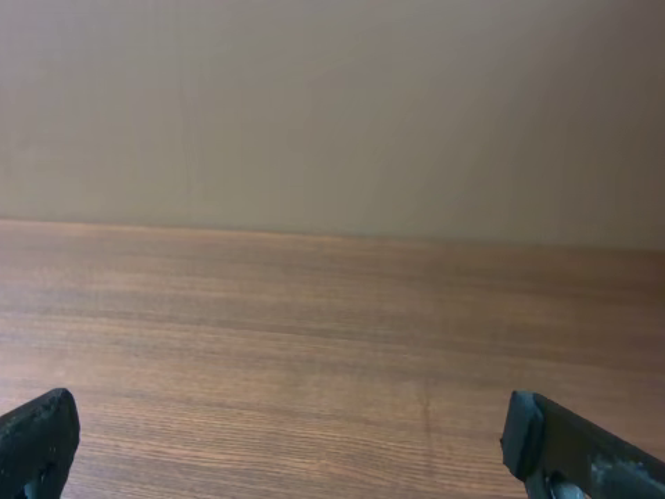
camera-to-spot at 516,176 distance: 23.2 inches
excess range of the plain wall @ 304,96 relative to the spot at 399,449: 9.5 inches
camera range gap the spot at 486,100 over the spot at 341,392: 7.5 inches
